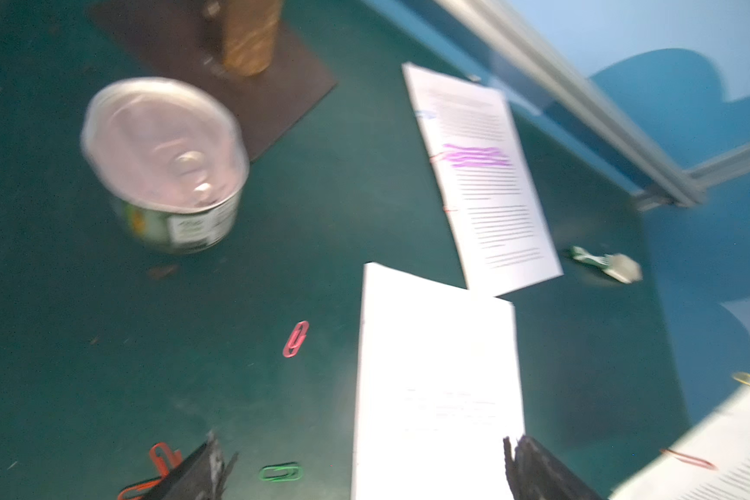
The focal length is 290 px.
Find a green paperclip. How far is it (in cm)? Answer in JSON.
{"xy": [285, 471], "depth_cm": 20.5}
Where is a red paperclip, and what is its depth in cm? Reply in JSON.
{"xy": [297, 337], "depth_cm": 22.9}
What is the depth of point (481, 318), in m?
0.336
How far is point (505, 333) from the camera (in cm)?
35.1
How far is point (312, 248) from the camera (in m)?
0.253
